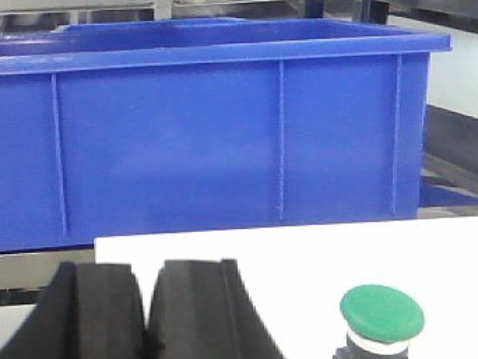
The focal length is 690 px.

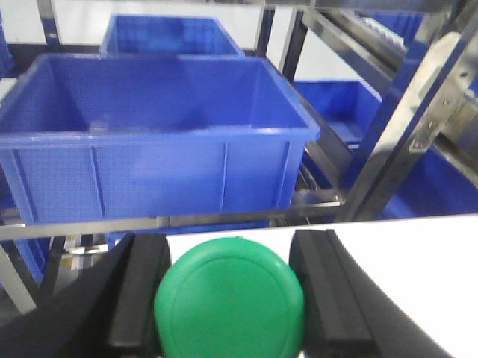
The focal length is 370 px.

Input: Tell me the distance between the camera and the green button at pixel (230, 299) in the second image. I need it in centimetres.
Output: approx. 9.3 cm
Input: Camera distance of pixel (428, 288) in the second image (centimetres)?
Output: approx. 53.5 cm
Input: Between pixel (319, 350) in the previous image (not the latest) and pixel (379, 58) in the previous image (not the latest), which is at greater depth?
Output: pixel (379, 58) in the previous image (not the latest)
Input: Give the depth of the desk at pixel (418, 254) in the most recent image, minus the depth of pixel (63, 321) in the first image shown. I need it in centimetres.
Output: 48.1 cm
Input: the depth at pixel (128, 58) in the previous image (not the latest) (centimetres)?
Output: approx. 54.4 cm
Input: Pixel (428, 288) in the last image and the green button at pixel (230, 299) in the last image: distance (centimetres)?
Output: approx. 54.5 cm
